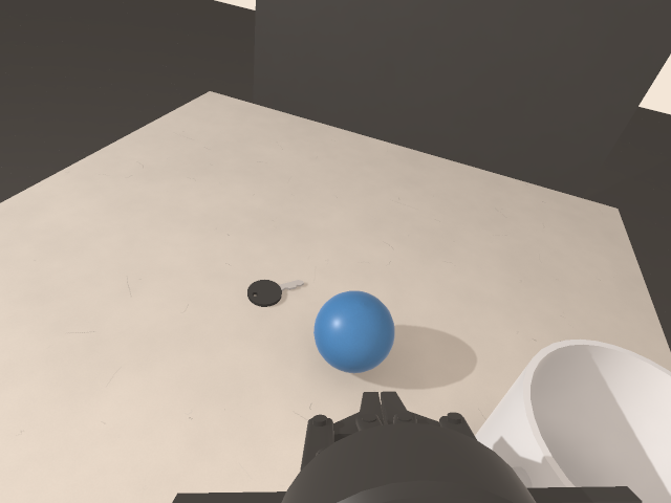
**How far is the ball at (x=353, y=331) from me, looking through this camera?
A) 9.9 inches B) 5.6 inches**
A

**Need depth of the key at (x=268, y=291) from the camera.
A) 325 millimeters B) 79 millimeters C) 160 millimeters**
A

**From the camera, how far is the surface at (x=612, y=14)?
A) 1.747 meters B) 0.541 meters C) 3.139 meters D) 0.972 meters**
B

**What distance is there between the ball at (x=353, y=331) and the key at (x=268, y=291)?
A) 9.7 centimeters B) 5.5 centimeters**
A

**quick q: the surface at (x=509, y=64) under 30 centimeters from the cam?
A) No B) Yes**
A

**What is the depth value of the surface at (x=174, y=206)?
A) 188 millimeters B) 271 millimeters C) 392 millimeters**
C

